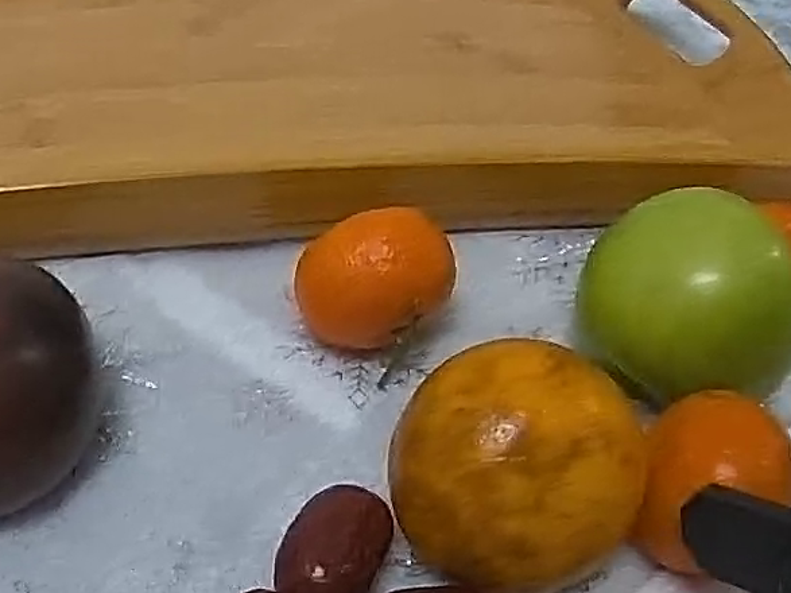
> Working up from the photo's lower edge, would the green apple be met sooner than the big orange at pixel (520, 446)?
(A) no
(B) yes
(A)
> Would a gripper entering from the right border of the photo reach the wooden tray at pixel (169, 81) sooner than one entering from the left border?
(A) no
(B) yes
(A)
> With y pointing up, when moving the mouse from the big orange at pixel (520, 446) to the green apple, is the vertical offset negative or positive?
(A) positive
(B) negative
(A)
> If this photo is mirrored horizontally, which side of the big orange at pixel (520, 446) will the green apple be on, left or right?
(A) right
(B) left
(B)
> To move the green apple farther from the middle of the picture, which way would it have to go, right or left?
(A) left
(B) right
(B)
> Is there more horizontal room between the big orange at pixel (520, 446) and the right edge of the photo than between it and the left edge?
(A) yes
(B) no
(B)
